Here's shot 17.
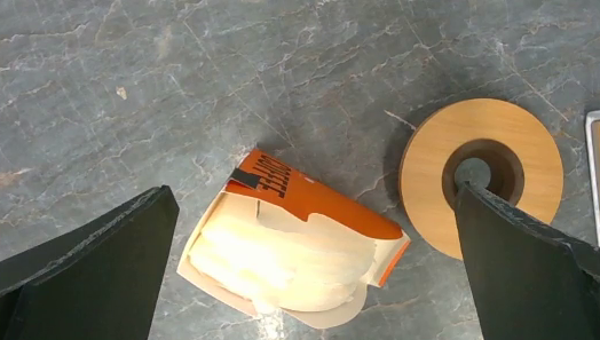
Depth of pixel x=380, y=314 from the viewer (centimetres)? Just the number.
39.5

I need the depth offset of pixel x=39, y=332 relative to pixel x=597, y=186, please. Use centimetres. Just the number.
-29.9

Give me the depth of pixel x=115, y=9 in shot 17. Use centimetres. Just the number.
37.1

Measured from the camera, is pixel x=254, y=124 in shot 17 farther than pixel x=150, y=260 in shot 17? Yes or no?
Yes.

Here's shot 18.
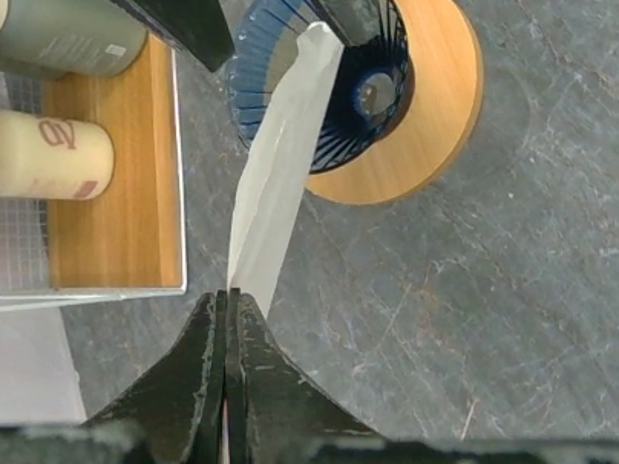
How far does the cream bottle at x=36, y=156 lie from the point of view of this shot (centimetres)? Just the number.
55.3

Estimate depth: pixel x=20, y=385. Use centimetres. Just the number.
64.6

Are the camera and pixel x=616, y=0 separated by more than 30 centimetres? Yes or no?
Yes.

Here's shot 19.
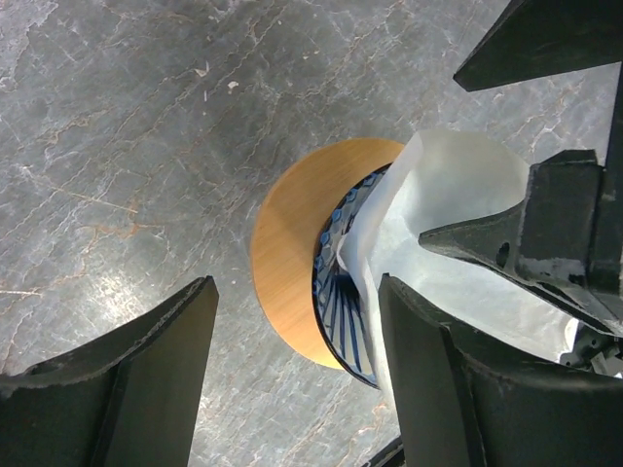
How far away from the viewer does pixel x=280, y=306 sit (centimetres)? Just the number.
20.3

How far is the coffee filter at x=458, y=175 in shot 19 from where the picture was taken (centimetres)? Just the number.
16.1

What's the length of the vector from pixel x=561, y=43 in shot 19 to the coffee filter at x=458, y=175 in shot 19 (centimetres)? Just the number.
6.6

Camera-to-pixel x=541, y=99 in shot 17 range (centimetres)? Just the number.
37.2

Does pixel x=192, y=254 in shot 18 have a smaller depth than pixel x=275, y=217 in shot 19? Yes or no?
No.

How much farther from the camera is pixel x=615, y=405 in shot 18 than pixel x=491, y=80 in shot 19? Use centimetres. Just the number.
22.7

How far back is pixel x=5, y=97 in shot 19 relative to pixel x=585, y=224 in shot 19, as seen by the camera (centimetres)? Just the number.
20.8

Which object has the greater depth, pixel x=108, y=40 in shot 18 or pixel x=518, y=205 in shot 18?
pixel x=108, y=40 in shot 18

